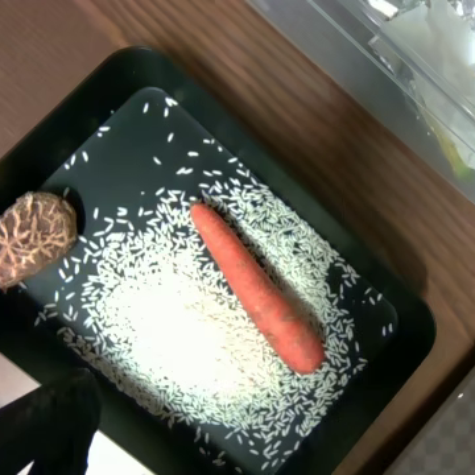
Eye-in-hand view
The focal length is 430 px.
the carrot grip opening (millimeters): 23
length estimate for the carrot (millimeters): 135
